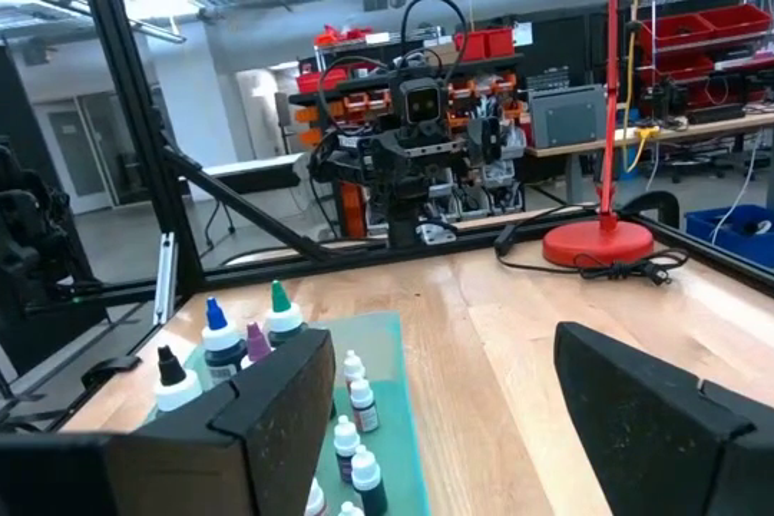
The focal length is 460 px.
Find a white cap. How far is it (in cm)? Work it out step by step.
Location: (366, 470)
Endpoints: (366, 447), (366, 489)
Size in pixels = 489 − 447 = 42 px
Physical size ≈ 2.4 cm
Distance = focal length × physical size ÷ size in pixels = 460 × 2.4 ÷ 42 = 26.3 cm
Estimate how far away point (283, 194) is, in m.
3.928
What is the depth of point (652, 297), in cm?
50.8
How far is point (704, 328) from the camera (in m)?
0.433
